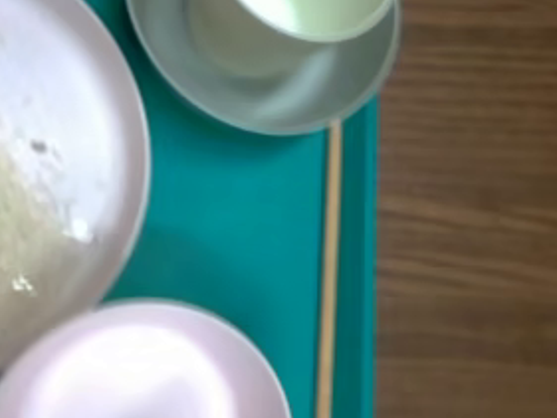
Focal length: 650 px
Operator: Locate the large plate with one point.
Robot: (62, 64)
Operator: What's the depth of the bowl at (179, 74) in this frame? No need to be exact. Don't use digits.
Robot: Twenty-seven centimetres.
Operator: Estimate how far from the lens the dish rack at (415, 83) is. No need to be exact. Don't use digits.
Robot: No dish rack in this image.
Operator: is the spot at pixel (181, 337) more distant from the lens than the stick
Yes or no?
Robot: No.
